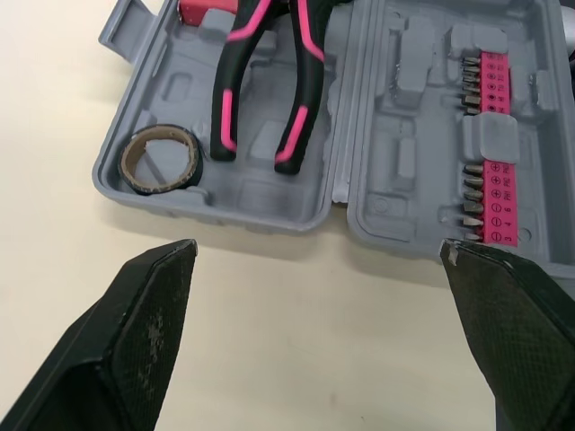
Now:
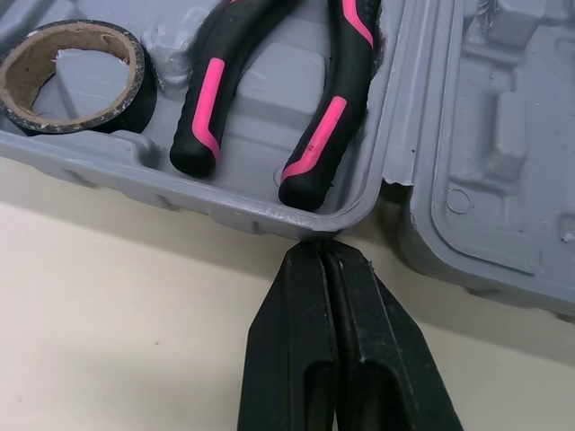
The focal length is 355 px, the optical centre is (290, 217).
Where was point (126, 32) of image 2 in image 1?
[184, 129]
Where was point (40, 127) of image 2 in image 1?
[150, 190]
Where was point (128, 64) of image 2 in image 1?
[186, 145]
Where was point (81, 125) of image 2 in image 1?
[171, 187]
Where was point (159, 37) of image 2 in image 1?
[204, 130]
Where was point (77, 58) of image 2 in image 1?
[157, 145]
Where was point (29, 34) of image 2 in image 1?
[132, 137]
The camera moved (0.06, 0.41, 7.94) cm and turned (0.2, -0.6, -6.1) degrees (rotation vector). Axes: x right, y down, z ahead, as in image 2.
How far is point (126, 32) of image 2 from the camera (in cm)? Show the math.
Match in image 1: (184, 129)
Lens distortion: small
Corrected for the turn = (184, 129) rotated by (-0.2, 0.6, 6.1) degrees = (198, 120)
Disparity in y = 120 − 32 = 88 px
Pixels from centre = 120 − 217 = -97 px
Depth = (focal length × move down − pixels from centre × move ahead) / disparity = (355 × 0.41 − (-97) × 7.94) / 88 = (145.55 − (-770.18)) / 88 = 915.73 / 88 = 10.4 cm
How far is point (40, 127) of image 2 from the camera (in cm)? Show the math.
Match in image 1: (150, 190)
Lens distortion: small
Corrected for the turn = (150, 190) rotated by (-0.2, 0.6, 6.1) degrees = (158, 177)
Disparity in x = 158 − 40 = 118 px
Pixels from centre = 158 − 290 = -132 px
Depth = (focal length × move right − pixels from centre × move ahead) / disparity = (355 × 0.06 − (-132) × 7.94) / 118 = (21.3 − (-1048.08)) / 118 = 1069.38 / 118 = 9.1 cm
